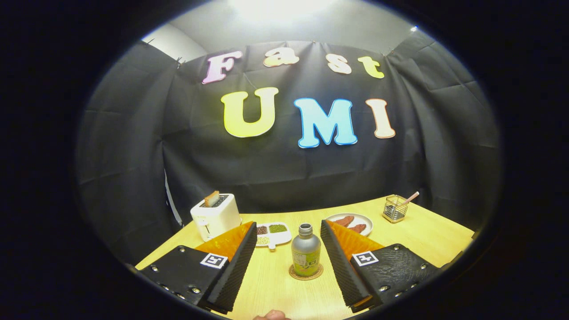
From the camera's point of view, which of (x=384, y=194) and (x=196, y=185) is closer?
(x=196, y=185)

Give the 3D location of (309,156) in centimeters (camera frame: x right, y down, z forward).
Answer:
(9.4, -5.2, 69.0)

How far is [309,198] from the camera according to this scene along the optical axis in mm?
706

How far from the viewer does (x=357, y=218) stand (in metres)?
0.504

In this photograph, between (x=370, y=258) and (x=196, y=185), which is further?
(x=196, y=185)

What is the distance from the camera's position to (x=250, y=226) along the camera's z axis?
0.131 meters

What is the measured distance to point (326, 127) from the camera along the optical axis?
2.259 ft

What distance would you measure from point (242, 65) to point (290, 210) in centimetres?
97.0

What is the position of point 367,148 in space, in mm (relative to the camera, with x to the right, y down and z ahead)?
(431, -111, 717)

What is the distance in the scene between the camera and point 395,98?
2.317 ft

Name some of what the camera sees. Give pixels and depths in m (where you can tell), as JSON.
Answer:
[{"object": "wooden table", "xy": [426, 235]}, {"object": "plate", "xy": [356, 221], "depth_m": 0.482}, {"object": "small silver bottle", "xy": [305, 253], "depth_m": 0.216}, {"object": "round brown coaster", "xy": [306, 277]}, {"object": "white toaster", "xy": [216, 215], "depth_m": 0.357}, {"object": "wire holder", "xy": [394, 208]}]

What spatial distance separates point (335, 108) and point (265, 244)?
76.0cm

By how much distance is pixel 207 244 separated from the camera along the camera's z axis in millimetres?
85

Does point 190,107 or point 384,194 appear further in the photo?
point 384,194

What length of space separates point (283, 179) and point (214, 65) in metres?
0.909

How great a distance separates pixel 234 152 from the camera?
2.132ft

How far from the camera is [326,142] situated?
2.280ft

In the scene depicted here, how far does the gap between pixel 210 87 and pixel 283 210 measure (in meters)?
0.860
